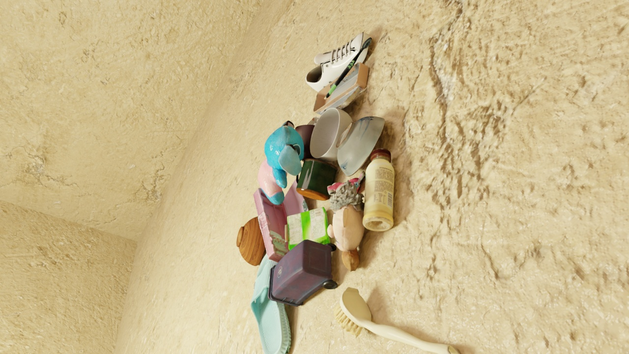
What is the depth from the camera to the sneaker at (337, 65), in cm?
125.4
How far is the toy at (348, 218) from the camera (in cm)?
88.4
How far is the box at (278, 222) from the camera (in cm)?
112.6
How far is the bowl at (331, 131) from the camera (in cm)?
110.0
